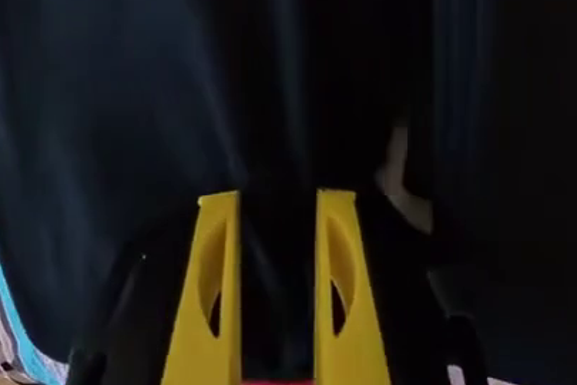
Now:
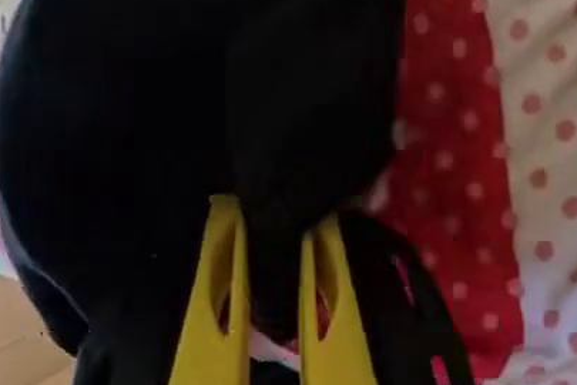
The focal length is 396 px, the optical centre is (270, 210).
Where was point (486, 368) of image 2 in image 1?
out of view
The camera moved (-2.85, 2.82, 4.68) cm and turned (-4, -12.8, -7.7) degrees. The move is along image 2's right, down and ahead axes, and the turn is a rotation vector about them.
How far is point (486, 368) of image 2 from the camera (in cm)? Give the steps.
Same point in image 1: out of view, so can't triangulate
Depth ≈ 17.9 cm
